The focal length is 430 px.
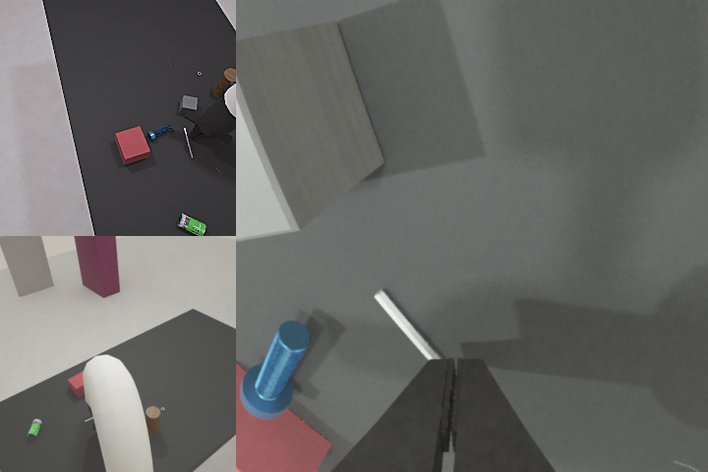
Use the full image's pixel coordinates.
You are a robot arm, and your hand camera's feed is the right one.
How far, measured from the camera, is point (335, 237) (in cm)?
12.0

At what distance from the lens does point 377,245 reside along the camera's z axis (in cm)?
11.6

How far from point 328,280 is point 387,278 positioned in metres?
0.02

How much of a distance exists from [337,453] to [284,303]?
4.09 inches

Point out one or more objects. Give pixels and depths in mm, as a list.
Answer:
- block (263, 135): 67 mm
- bolt (276, 372): 141 mm

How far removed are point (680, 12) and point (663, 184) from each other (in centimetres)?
3.6

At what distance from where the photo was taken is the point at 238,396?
17.5cm

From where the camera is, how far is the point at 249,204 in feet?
0.24

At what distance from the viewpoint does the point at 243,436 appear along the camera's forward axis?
0.545 ft

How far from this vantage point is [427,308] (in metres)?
0.12

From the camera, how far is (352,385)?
15.8 cm

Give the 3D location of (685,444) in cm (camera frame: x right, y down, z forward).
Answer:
(7.1, 7.0, 12.2)

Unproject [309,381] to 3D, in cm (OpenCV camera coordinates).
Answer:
(-6.8, 6.1, 16.7)

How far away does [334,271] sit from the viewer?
128 millimetres
